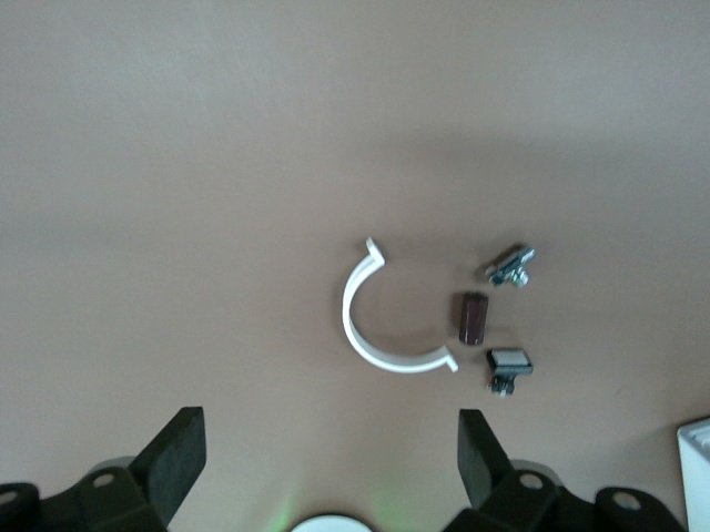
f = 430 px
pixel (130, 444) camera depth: 59.5 centimeters
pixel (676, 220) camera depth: 50.1 centimeters
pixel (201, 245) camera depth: 49.5 centimeters
